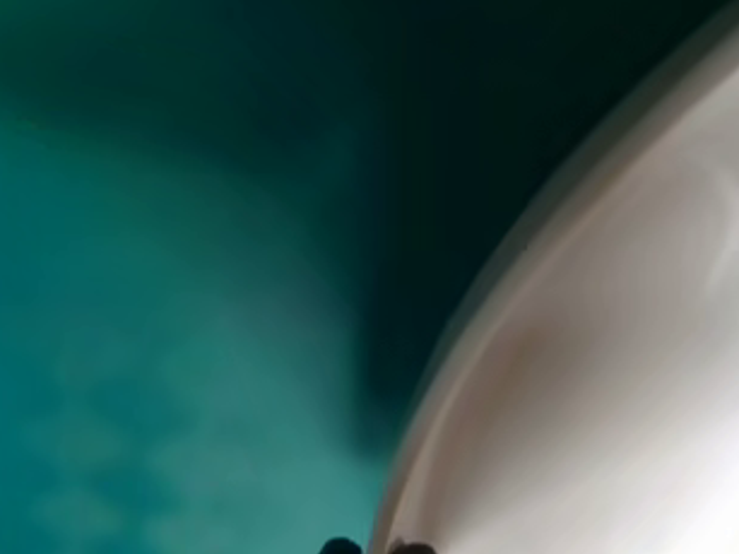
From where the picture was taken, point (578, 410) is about 9.3 centimetres away.
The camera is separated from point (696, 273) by 8.5 centimetres.
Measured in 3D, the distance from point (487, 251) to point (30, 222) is 5.0 centimetres.
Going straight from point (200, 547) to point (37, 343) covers 4.5 centimetres.
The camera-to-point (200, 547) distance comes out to 11.9 centimetres.
